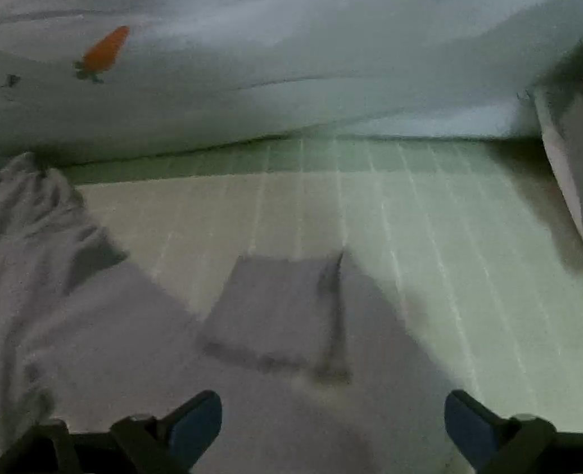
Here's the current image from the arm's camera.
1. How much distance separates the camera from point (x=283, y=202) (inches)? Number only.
15.6
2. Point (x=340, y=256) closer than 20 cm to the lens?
Nope
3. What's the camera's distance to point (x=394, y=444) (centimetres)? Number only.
20.9
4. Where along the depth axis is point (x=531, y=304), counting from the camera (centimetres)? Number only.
28.4
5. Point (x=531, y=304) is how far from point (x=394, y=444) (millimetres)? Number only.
165
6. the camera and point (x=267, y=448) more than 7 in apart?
Yep
